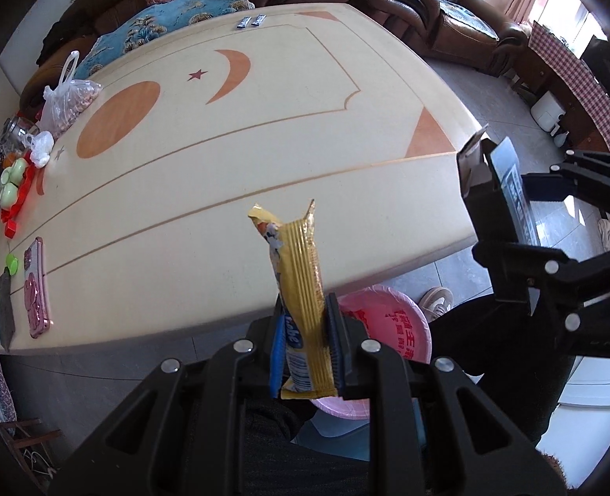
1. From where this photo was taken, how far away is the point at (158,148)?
272 mm.
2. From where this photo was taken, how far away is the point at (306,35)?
367 mm.
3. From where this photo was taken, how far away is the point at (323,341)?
105 mm.
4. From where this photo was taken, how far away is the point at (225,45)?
354 mm.
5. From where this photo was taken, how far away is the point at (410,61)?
353 mm.
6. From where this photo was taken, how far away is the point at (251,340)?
84 mm.
